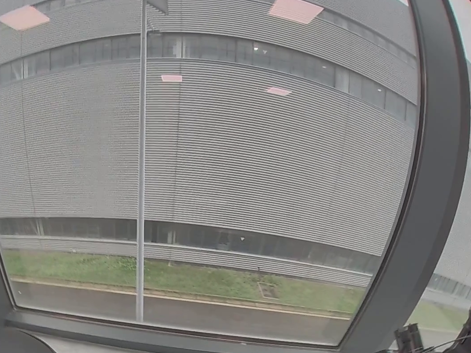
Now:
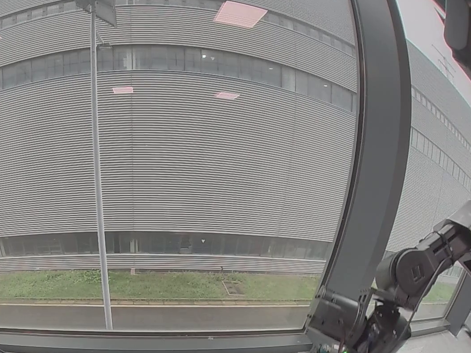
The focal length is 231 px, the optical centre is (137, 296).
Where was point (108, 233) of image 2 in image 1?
[147, 222]
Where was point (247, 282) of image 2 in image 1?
[284, 286]
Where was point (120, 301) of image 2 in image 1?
[152, 291]
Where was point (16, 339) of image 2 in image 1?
[50, 321]
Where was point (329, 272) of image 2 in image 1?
[374, 288]
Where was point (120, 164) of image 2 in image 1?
[165, 154]
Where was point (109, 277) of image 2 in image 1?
[144, 267]
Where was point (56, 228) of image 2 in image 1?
[95, 214]
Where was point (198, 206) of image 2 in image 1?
[242, 203]
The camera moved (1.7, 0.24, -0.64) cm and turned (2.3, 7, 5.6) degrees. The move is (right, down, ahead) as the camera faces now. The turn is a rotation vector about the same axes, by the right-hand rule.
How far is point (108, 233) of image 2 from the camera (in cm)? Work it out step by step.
Same point in image 1: (147, 222)
Lens distortion: small
Corrected for the turn = (147, 222) rotated by (-2.3, -7, -5.6) degrees = (112, 233)
Parallax in x = 112 - 108 = 4 px, too small to triangulate
Depth by eye ≈ 68.0 cm
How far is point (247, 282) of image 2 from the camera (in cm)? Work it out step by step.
Same point in image 1: (284, 286)
Lens distortion: too large to triangulate
Depth by eye ≈ 74.8 cm
